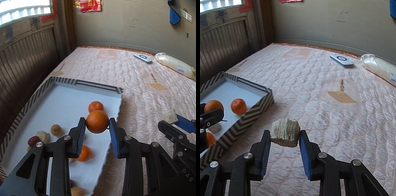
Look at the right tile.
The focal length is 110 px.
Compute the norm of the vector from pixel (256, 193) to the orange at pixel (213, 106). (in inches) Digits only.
5.7
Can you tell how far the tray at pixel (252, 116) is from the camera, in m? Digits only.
0.197
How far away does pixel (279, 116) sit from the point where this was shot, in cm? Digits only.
22.4
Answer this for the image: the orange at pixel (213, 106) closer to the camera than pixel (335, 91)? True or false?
true
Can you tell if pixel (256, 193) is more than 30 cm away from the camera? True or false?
false
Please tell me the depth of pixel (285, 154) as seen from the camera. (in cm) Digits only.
16.6
